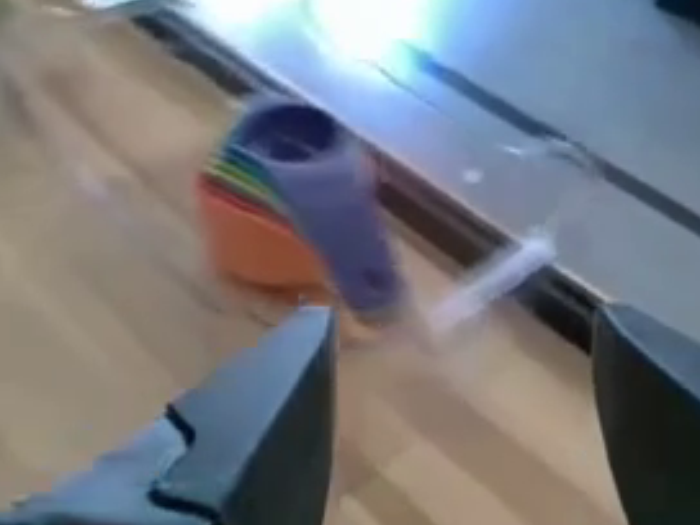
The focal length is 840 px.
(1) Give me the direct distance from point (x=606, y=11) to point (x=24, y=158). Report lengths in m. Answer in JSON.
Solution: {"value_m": 2.68}
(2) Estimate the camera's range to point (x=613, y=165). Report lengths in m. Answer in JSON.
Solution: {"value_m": 2.11}
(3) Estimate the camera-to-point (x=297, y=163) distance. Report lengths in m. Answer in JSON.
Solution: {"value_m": 0.39}
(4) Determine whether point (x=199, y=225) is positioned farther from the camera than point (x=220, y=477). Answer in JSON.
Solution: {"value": true}
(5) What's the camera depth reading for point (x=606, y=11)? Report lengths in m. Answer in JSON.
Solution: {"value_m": 2.81}
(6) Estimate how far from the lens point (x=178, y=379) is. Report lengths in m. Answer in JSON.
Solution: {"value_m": 0.39}
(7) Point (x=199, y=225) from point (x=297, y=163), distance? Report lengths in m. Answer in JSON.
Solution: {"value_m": 0.10}
